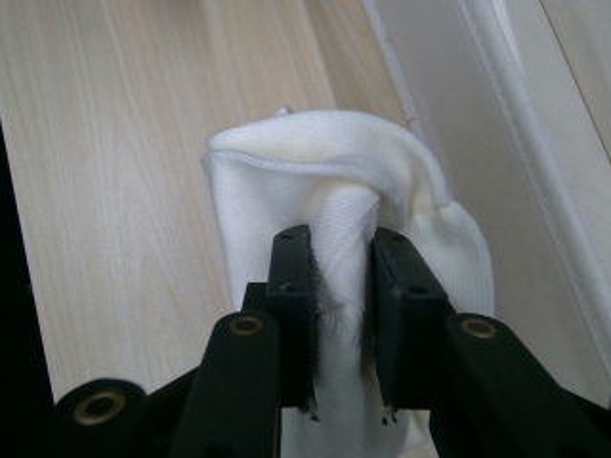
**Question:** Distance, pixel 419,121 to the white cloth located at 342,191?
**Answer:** 16.8 cm.

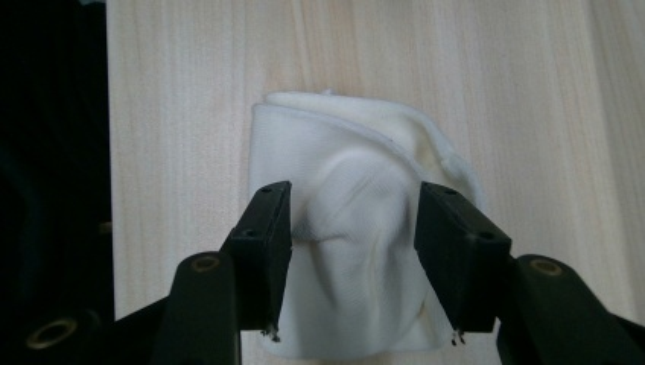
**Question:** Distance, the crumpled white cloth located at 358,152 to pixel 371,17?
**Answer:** 7.9 cm.

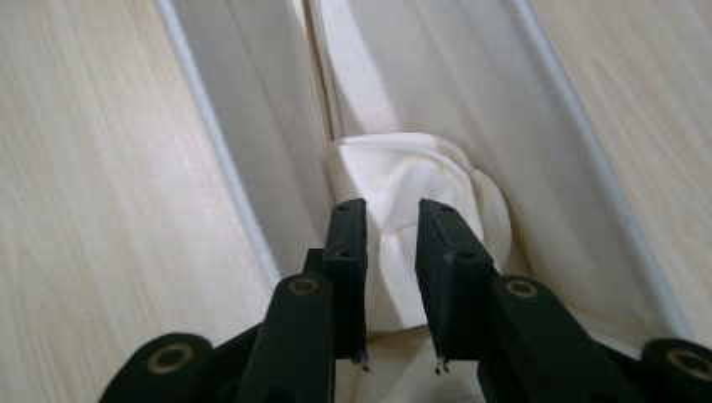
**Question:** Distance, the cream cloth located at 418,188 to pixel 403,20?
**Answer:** 11.2 cm.

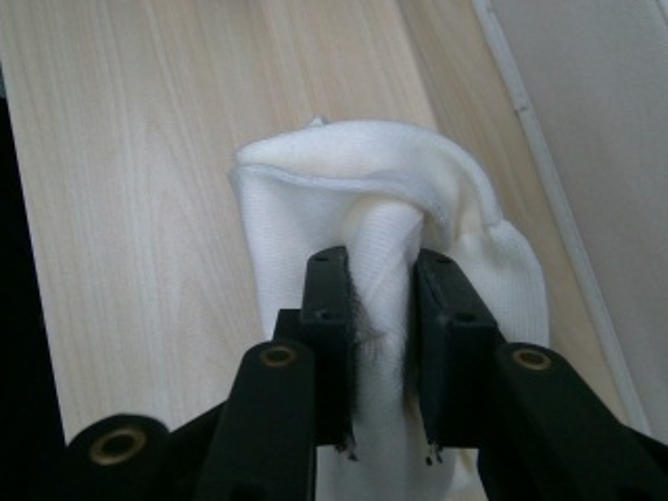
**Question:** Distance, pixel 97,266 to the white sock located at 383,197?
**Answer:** 16.8 cm.

